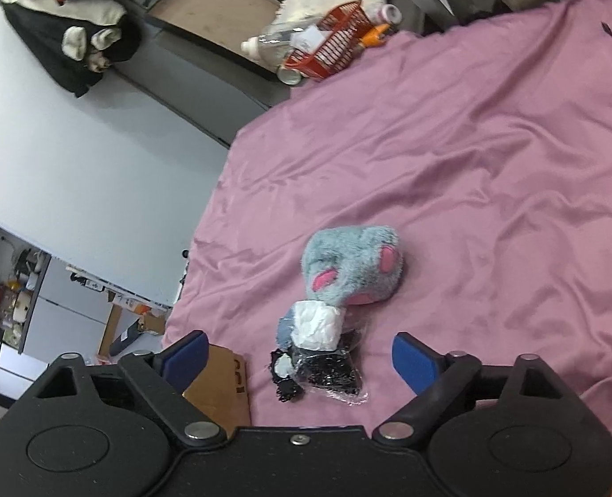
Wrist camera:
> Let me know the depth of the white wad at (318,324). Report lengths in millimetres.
275 millimetres
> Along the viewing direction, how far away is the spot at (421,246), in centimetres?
29.9 centimetres
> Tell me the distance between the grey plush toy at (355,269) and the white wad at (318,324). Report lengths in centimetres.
5.6 centimetres
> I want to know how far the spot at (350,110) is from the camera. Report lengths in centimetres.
48.9 centimetres
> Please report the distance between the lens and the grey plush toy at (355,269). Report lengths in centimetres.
26.9 centimetres
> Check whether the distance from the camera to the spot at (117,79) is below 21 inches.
nope
